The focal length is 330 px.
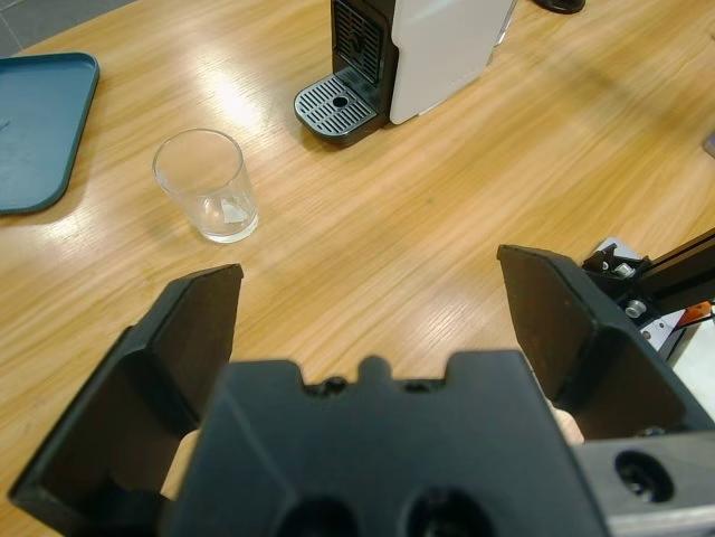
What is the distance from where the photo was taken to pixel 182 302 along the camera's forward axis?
85mm

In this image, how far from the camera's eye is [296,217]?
1.197ft

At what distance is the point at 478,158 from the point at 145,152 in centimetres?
39.6

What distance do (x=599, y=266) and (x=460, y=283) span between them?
0.466ft

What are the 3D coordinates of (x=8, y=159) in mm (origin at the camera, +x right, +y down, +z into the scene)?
(-403, -147, 359)

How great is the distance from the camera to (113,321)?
30.9 centimetres

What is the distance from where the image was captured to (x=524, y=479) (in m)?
0.041

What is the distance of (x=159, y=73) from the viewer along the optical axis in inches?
16.71

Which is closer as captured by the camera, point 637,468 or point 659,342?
point 637,468

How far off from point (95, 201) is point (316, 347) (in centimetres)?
28.5

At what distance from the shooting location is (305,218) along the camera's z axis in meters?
0.365

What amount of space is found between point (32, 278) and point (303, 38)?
1.461ft

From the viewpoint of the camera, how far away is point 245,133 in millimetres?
400

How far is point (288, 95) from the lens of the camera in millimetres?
427

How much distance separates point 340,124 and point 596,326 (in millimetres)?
379

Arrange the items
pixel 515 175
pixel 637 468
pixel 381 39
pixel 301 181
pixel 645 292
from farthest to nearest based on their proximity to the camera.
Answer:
pixel 515 175
pixel 301 181
pixel 381 39
pixel 645 292
pixel 637 468

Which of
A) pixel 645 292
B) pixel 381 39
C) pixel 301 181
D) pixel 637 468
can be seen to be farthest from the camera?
pixel 301 181

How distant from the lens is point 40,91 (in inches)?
15.61

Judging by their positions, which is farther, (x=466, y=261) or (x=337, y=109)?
(x=337, y=109)

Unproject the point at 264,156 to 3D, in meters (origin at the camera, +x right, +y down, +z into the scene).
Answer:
(-0.118, -0.157, 0.390)

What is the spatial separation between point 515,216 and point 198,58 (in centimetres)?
46.0

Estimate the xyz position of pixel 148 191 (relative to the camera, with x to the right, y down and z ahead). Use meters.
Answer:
(-0.236, -0.107, 0.361)
